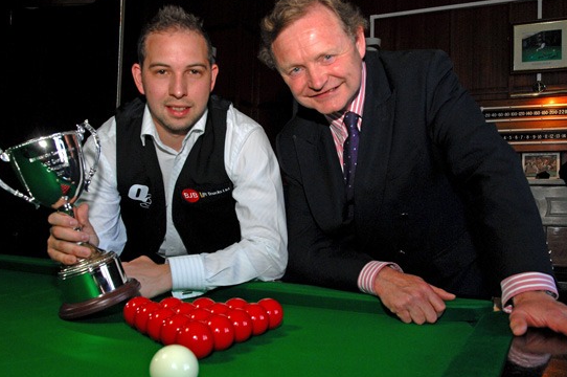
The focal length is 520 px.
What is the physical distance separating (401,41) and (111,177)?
15.7ft

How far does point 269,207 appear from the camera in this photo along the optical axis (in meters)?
1.78

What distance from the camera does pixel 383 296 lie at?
1234 millimetres

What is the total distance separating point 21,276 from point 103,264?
23.2 inches

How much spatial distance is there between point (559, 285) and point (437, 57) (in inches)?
31.7

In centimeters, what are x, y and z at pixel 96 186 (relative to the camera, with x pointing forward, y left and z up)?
(192, 70, 1)

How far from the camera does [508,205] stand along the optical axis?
1.28 metres

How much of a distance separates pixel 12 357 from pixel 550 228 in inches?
184

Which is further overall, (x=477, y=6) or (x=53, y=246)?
(x=477, y=6)

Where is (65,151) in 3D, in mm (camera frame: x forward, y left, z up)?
(1320, 559, 95)

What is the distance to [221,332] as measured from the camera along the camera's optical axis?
969 mm

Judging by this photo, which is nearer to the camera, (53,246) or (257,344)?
(257,344)

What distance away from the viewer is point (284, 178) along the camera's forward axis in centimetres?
184

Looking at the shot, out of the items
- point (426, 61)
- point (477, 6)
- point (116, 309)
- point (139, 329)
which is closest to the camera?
point (139, 329)

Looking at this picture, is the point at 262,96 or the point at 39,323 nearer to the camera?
the point at 39,323

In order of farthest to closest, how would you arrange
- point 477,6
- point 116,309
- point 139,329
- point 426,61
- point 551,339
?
point 477,6, point 426,61, point 116,309, point 139,329, point 551,339

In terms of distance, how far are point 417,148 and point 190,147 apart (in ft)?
2.76

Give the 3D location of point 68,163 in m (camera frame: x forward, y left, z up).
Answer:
(1.31, 0.55, 0.06)

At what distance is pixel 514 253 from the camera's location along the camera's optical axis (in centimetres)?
120

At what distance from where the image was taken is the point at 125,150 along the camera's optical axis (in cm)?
192

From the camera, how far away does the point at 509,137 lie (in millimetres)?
5430

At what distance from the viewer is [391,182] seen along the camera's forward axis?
1620 mm

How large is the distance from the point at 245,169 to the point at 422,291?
86 cm
